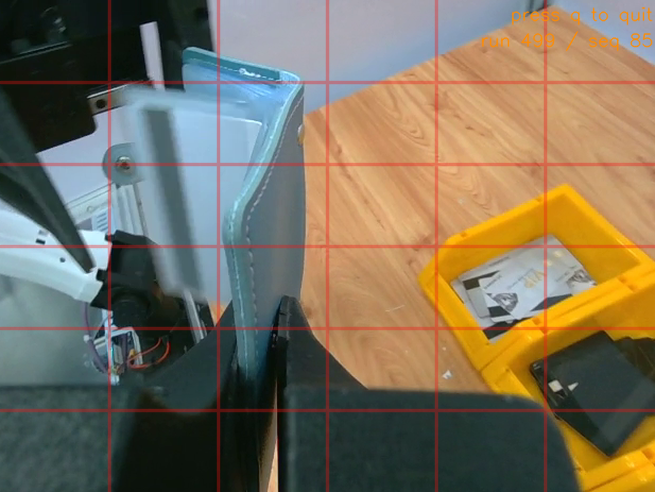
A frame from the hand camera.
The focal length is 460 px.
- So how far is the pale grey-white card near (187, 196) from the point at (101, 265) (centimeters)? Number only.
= 33.8
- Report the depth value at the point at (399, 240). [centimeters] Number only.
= 59.1
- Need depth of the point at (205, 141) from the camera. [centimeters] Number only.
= 15.7
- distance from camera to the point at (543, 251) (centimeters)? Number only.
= 53.3
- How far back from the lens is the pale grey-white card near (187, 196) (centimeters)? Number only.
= 16.8
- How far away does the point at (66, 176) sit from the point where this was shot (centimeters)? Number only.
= 71.6
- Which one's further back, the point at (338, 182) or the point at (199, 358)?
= point at (338, 182)
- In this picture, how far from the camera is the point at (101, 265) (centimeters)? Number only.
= 45.1
